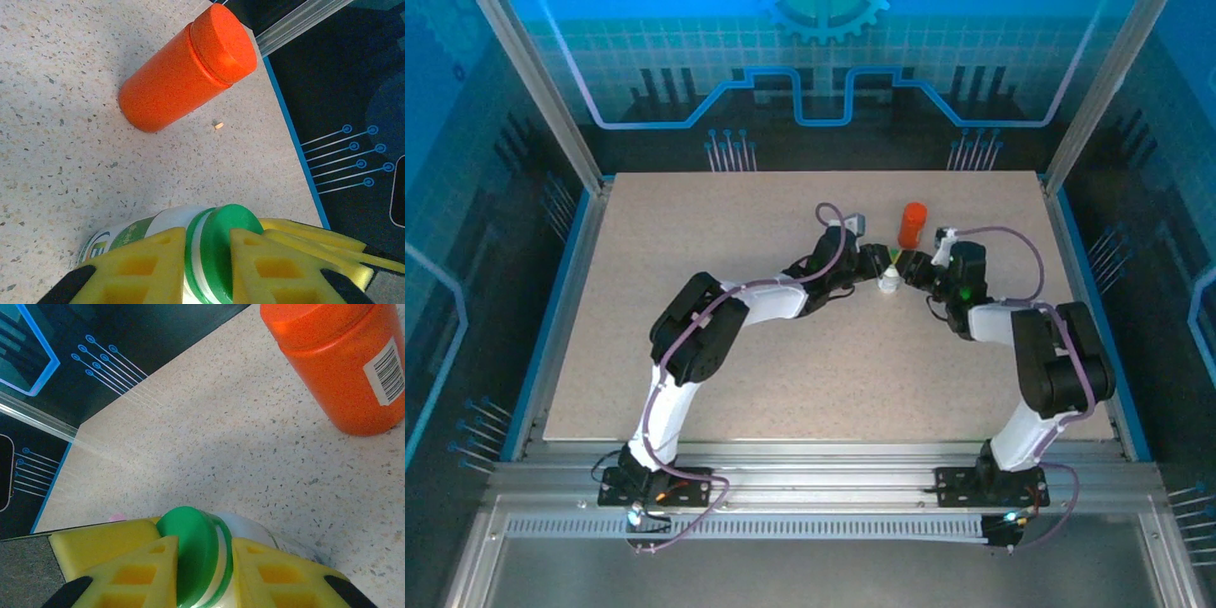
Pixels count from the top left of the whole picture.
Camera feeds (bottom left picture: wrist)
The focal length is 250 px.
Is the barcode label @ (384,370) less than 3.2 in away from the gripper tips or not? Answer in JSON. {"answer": false}
